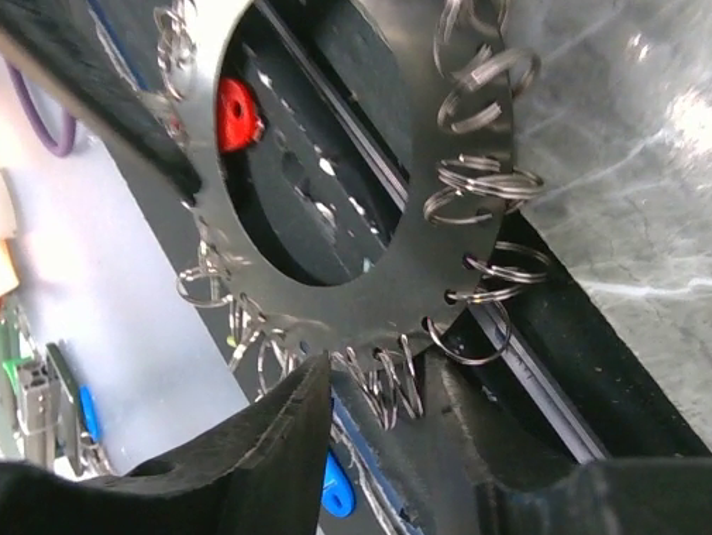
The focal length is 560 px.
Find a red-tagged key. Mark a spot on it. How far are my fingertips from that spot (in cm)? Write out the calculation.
Where the fingertips would meet: pixel (375, 365), depth ~ 14.9 cm
Red-tagged key: pixel (238, 123), depth ~ 18.3 cm
Ahead = object depth - fingertip depth = 18.3 - 14.9 = 3.4 cm
Right of the fingertips ~ -4.6 cm
Down from the fingertips ~ -7.5 cm
Total distance = sqrt(ahead**2 + right**2 + down**2) = sqrt(3.4**2 + (-4.6)**2 + (-7.5)**2) = 9.4 cm
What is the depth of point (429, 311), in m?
0.14
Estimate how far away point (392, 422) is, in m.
0.17
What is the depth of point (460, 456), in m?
0.08
